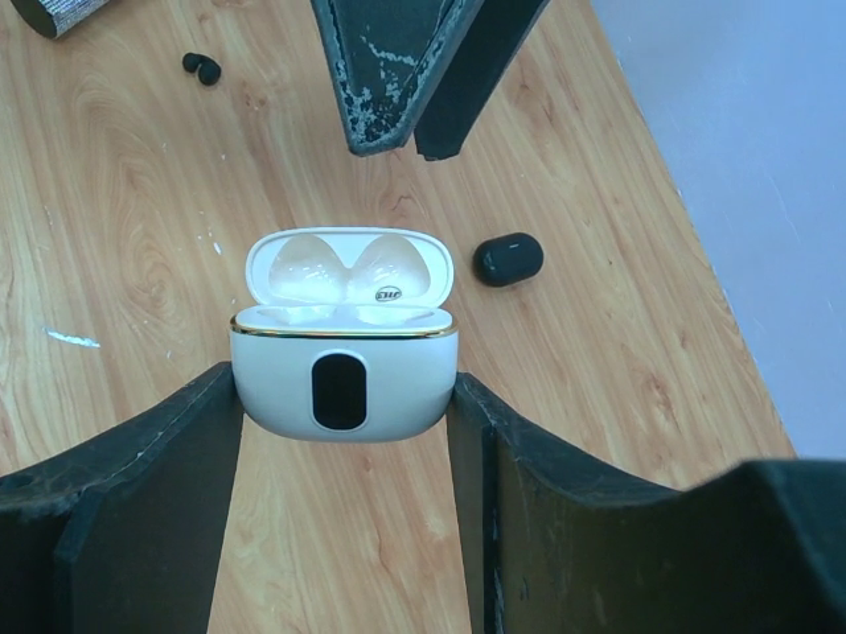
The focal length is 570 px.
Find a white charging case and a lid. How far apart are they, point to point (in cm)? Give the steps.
White charging case: pixel (343, 344), depth ≈ 12.3 cm
Lid: pixel (324, 264), depth ≈ 13.7 cm
Gap in the image plane ≈ 1.9 cm
Depth gap = 13.7 − 12.3 = 1.4 cm
Straight-line distance = √(gap in the image plane² + depth gap²) = √(1.9² + 1.4²) = 2.4 cm
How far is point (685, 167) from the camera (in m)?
0.590
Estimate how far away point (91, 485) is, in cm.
7.4
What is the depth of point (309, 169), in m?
0.428
